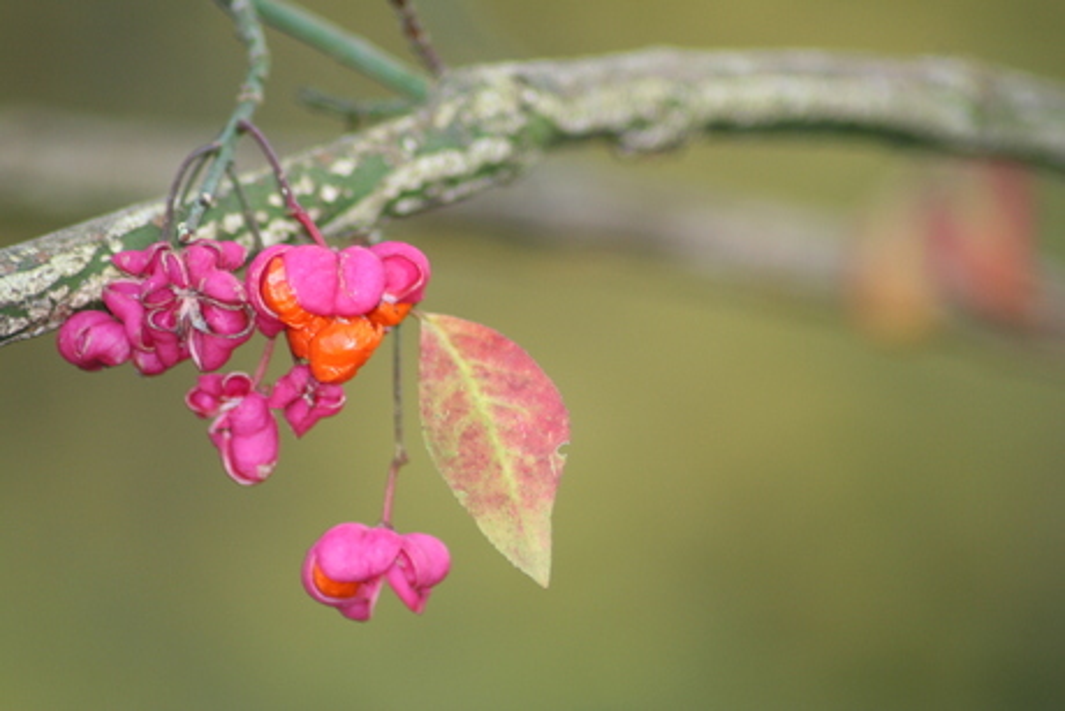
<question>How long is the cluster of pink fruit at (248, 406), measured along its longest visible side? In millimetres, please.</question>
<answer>~40 mm</answer>
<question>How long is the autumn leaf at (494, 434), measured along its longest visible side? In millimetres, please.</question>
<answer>~27 mm</answer>
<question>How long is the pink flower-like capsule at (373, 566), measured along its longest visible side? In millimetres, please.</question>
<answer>~14 mm</answer>
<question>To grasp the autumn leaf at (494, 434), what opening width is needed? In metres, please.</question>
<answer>~0.013 m</answer>
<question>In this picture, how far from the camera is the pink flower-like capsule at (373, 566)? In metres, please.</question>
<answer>~0.175 m</answer>
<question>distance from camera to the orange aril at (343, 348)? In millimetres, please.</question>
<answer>~165 mm</answer>
